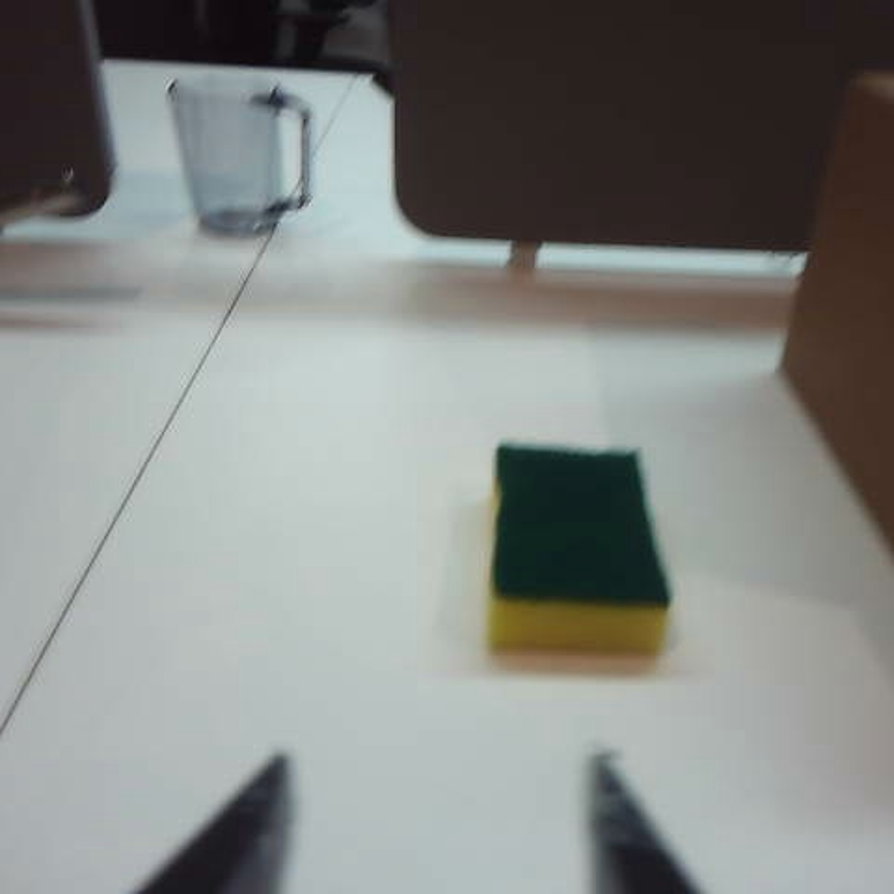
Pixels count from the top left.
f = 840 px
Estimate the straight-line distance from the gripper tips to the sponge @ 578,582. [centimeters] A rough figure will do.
About 24 cm.
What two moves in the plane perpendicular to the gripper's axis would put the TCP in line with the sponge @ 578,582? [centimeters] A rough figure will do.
3 cm right, then 12 cm down.
